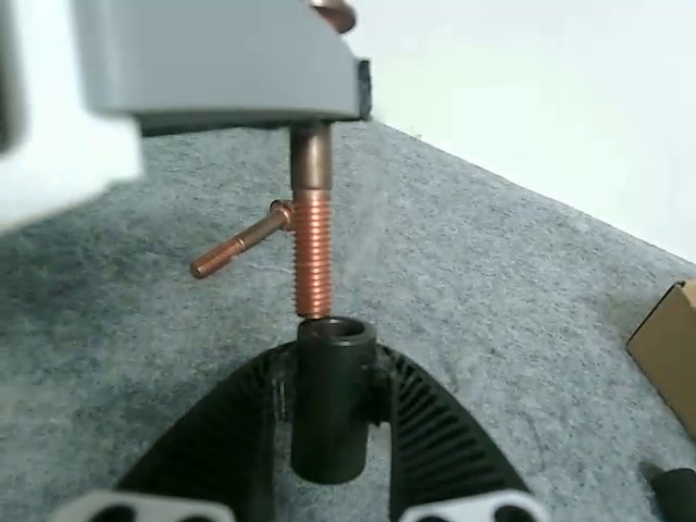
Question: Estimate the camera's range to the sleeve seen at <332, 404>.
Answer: approximately 11.3 cm

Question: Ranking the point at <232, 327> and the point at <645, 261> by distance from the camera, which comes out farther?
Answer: the point at <645, 261>

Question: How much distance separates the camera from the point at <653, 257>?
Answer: approximately 36.7 cm

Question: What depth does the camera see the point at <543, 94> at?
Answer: approximately 37.9 cm

